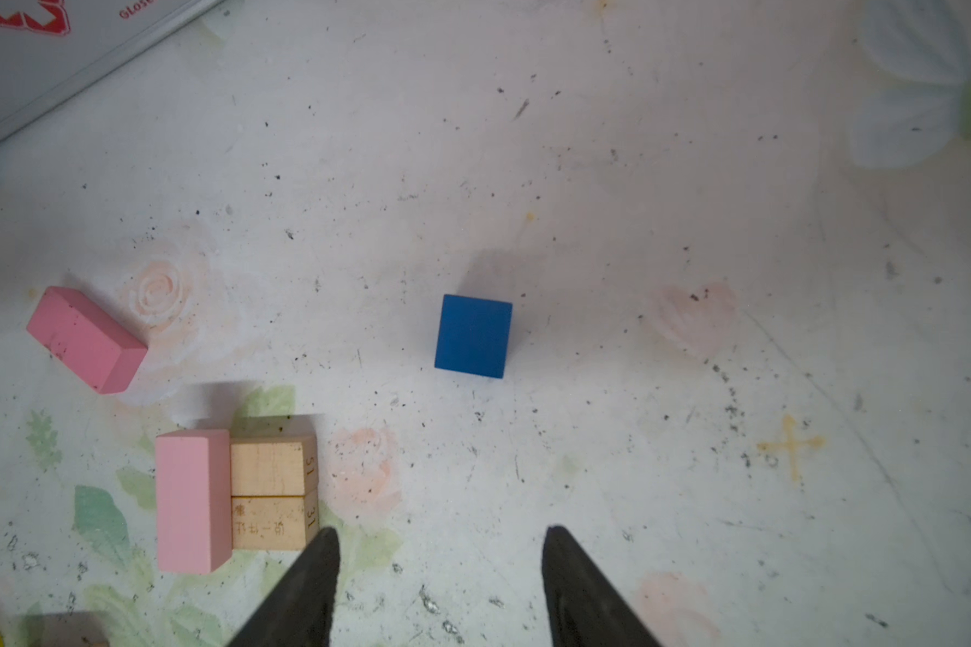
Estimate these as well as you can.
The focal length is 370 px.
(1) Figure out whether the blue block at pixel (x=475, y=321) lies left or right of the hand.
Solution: Aligning the TCP with the blue block at pixel (x=475, y=321) requires a shift to the right.
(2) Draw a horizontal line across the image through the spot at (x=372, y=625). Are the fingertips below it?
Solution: No.
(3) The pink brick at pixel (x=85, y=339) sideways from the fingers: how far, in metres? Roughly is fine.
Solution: Compared with the fingertips, the pink brick at pixel (x=85, y=339) sits off to the side by 0.19 m left.
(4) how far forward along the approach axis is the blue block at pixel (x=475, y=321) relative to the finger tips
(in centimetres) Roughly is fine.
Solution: The fingertips would come level with the blue block at pixel (x=475, y=321) after a forward move of 8 cm.
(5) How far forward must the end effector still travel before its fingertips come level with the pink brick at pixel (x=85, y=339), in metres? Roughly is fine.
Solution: Ignoring sideways offset, the pink brick at pixel (x=85, y=339) is ahead of the fingertips along the gripper's axis by 0.12 m.
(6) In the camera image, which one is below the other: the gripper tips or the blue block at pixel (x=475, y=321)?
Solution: The gripper tips appear below the blue block at pixel (x=475, y=321) in the camera image.
